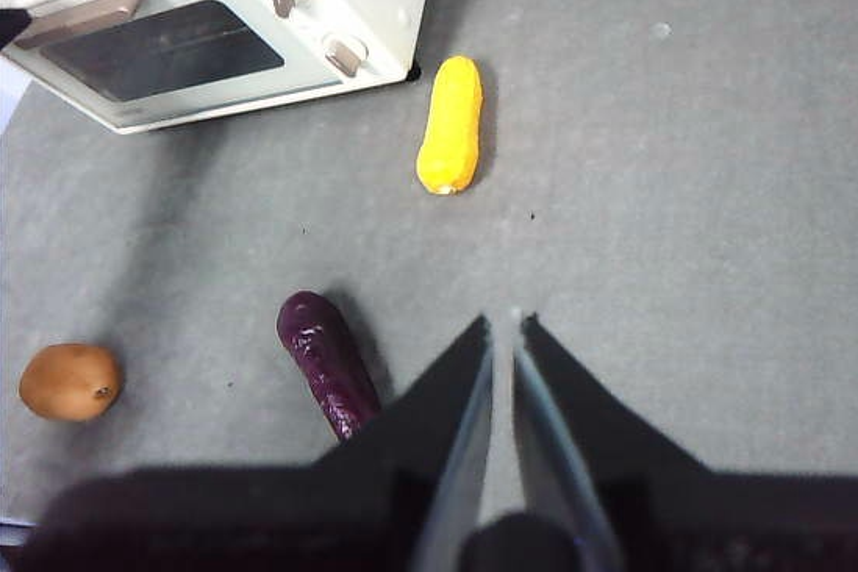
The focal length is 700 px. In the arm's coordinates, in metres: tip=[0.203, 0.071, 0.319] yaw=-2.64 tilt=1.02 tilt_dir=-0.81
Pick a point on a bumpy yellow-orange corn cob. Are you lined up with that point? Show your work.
Bumpy yellow-orange corn cob: pixel (449, 124)
Spot straight below the gripper: (729, 554)
Gap right in the picture ≈ -0.156 m
Gap up in the picture ≈ 0.301 m
Picture right, in the arm's axes = (cos(yaw), sin(yaw)) = (cos(-2.64), sin(-2.64)) = (-0.877, -0.481)
Picture up, in the arm's axes = (-sin(yaw), cos(yaw)) = (0.481, -0.877)
Move = gap right × picture right + gap up × picture up = -0.156 × (-0.877, -0.481) + 0.301 × (0.481, -0.877) = (0.282, -0.189) m
Target = tip + move = (0.203, 0.071) + (0.282, -0.189) = (0.485, -0.118) m
Distance to move = √(0.282² + (-0.189)²) = 0.339 m
Lined up (within 0.02 m)? 0.339 ≥ 0.02, so no
